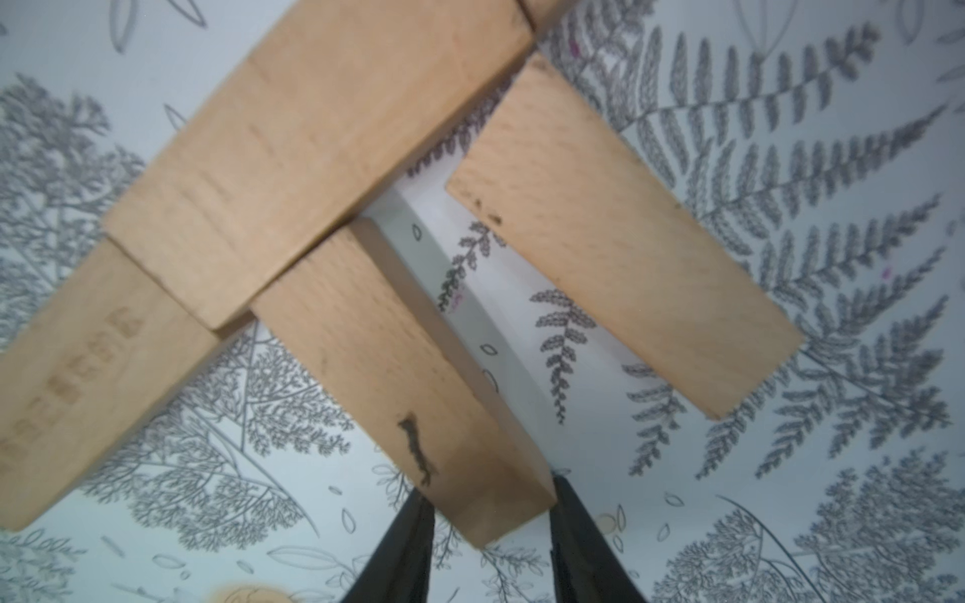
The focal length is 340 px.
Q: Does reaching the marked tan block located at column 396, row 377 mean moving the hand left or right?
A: left
